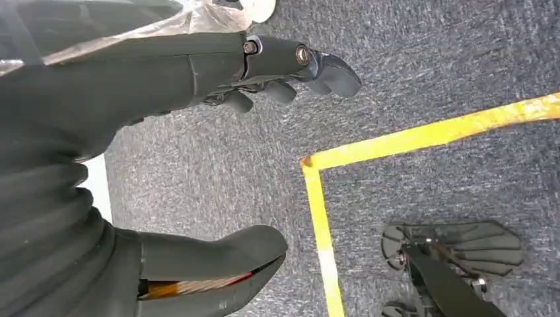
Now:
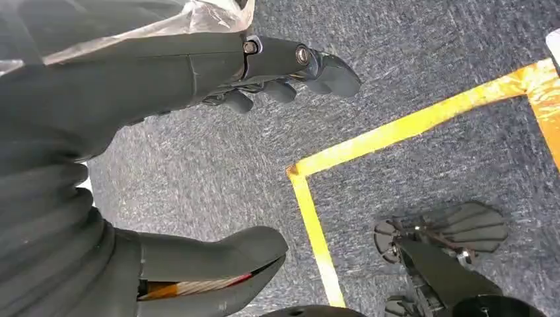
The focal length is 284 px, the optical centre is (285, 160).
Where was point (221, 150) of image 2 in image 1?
[236, 130]
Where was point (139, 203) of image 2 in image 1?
[148, 171]
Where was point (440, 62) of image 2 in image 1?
[481, 70]
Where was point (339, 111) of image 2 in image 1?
[363, 108]
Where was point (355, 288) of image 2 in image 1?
[354, 288]
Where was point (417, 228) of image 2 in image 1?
[428, 240]
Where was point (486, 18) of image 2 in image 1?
[541, 28]
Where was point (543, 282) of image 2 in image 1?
[551, 313]
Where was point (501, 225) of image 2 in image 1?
[517, 250]
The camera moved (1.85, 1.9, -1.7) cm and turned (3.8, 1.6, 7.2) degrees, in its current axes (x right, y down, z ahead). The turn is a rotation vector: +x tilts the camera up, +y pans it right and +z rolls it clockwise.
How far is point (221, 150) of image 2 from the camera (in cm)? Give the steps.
Same point in image 1: (236, 130)
Lens distortion: small
Corrected for the turn = (236, 130) rotated by (-3.8, -1.6, -7.2) degrees = (226, 156)
Disparity in y = 156 - 150 = 6 px, too small to triangulate
Depth by eye: about 86.5 cm
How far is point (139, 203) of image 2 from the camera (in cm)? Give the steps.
Same point in image 1: (148, 171)
Lens distortion: small
Corrected for the turn = (148, 171) rotated by (-3.8, -1.6, -7.2) degrees = (141, 208)
Disparity in y = 208 - 203 = 5 px, too small to triangulate
Depth by eye: about 111.1 cm
